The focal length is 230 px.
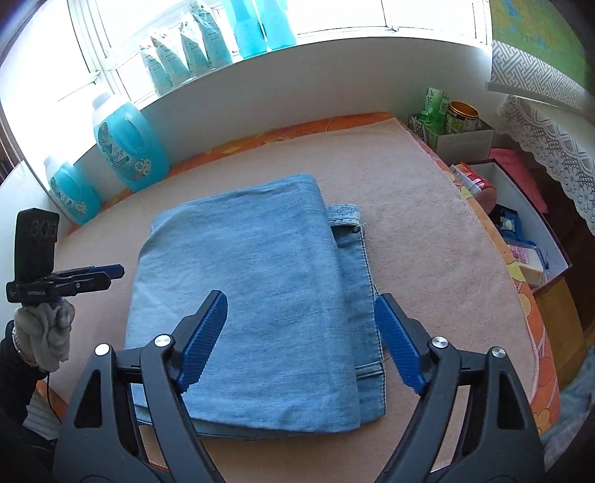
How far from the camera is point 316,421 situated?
99 millimetres

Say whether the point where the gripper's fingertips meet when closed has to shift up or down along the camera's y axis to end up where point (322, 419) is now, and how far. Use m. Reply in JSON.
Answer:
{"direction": "down", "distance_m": 0.066}

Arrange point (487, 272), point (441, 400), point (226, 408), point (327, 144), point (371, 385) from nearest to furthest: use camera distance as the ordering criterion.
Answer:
point (441, 400) < point (226, 408) < point (371, 385) < point (487, 272) < point (327, 144)

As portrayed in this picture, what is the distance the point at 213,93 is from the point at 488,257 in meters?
0.547

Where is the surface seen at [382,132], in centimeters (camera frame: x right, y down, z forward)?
(15.7, -19.6, 38.1)

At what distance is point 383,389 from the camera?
136mm

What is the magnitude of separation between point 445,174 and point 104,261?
2.037 ft

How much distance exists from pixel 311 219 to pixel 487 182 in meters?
0.340

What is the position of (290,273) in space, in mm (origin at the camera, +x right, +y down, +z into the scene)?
(-6, 27, 171)

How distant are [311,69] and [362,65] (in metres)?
0.105

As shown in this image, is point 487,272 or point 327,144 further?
point 327,144

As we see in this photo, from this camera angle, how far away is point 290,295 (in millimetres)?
161

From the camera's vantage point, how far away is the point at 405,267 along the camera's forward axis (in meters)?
0.212

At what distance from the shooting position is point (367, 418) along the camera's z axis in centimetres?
12.7

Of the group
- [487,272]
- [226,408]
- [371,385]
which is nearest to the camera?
[226,408]

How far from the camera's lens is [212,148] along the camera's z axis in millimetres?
499

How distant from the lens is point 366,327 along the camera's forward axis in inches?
6.60

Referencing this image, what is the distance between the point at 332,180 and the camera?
1.040 ft

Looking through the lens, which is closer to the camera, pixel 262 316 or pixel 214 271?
pixel 262 316

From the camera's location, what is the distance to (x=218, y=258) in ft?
0.658

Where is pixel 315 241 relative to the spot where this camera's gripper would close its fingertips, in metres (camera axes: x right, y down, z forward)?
(0.013, -0.033, 0.054)

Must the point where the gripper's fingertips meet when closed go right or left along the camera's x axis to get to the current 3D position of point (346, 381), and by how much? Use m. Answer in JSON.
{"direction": "right", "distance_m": 0.027}

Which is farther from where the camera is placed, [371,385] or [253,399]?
[371,385]

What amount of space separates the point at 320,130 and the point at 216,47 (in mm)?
359

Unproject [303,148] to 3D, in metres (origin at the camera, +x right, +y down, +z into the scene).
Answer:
(0.010, -0.160, 0.394)

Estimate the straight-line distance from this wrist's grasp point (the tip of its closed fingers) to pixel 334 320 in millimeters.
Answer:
30

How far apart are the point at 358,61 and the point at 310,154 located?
237mm
